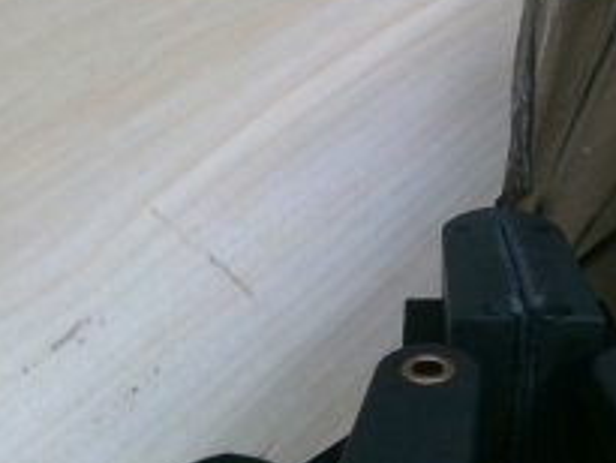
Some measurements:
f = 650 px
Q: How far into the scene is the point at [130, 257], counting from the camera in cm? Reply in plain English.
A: 21.7 cm from the camera.
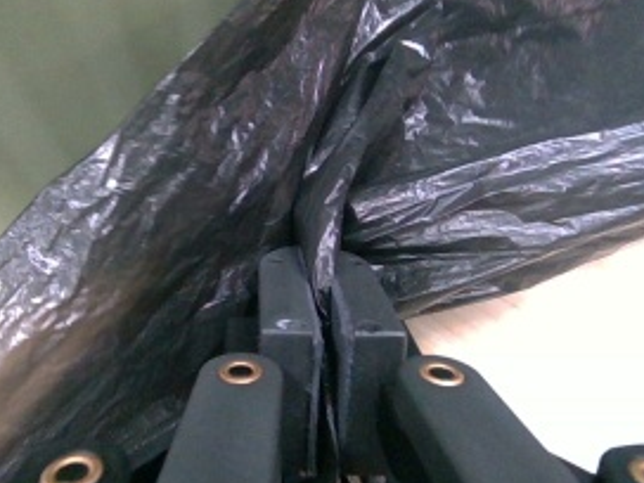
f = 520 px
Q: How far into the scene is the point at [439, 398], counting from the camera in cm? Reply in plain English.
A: 6.7 cm from the camera.
